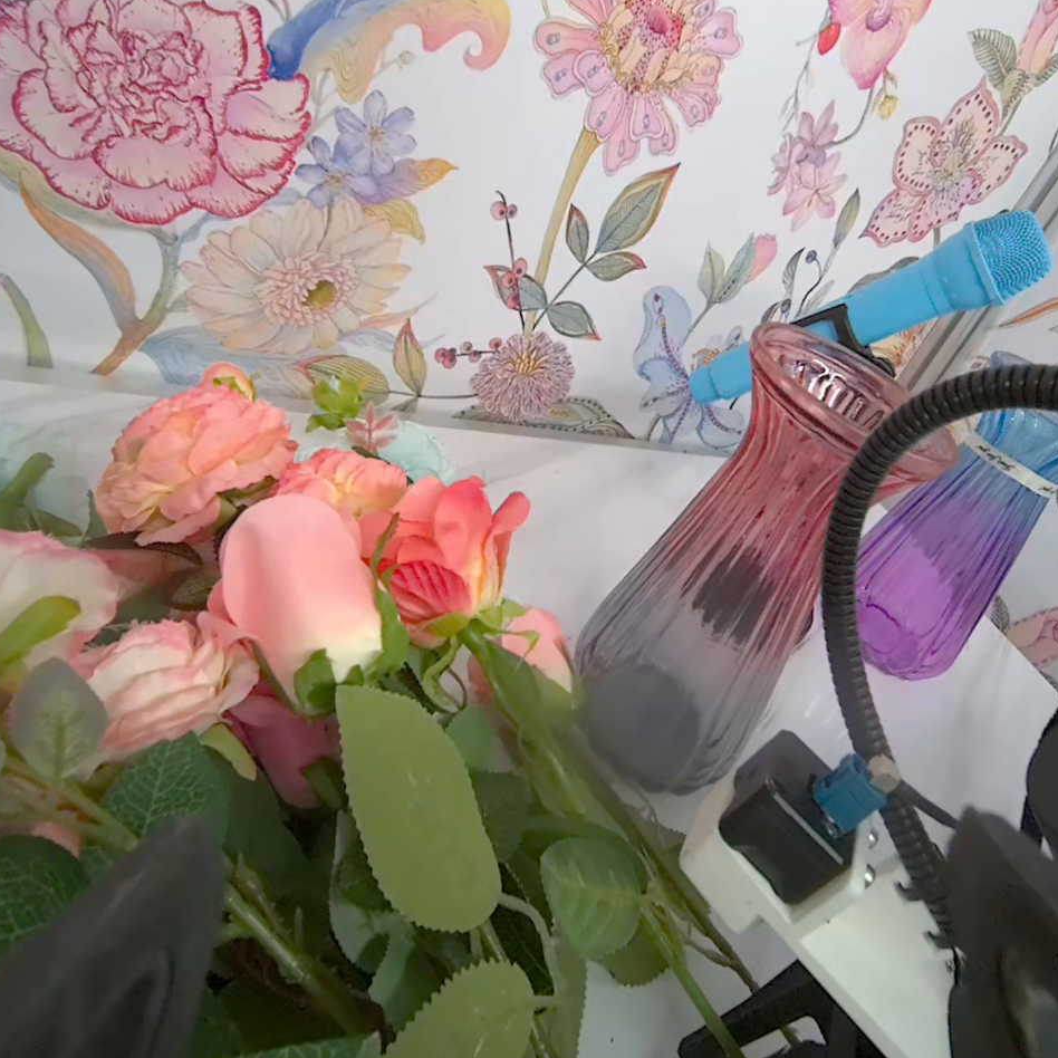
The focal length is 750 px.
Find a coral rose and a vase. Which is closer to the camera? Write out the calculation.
Coral rose: at (207, 444), depth ~ 27.6 cm
Vase: at (698, 631), depth ~ 35.1 cm
Depths: 27.6 < 35.1
Answer: coral rose
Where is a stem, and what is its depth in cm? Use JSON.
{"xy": [586, 142], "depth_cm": 53.2}
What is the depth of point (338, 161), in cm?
47.0
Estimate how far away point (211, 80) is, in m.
0.42
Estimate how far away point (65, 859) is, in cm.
16.8
